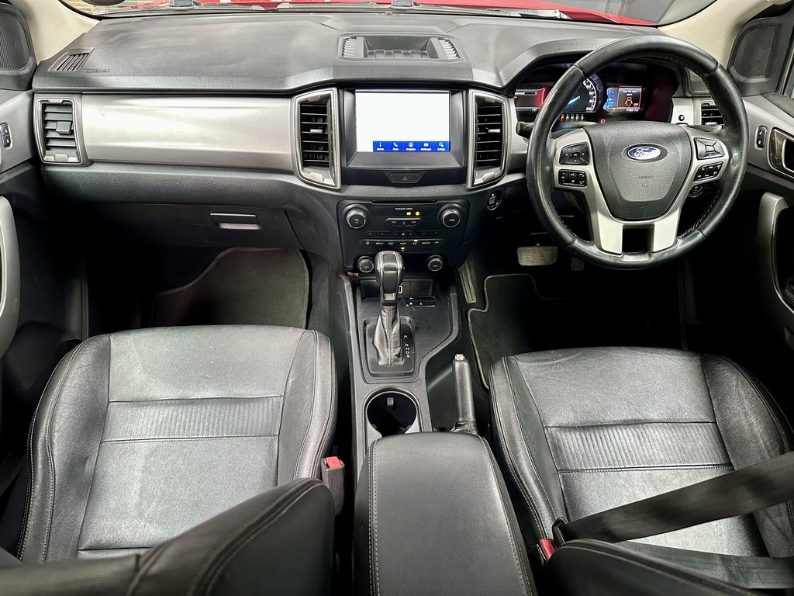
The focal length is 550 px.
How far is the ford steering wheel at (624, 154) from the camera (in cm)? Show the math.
Edges: (639, 35), (639, 268)
Physical size ≈ 40.5 cm
Apparent size = 268 - 35 = 233 px
Distance = focal length · physical size / apparent size = 550 · 40.5 / 233 = 95.6 cm
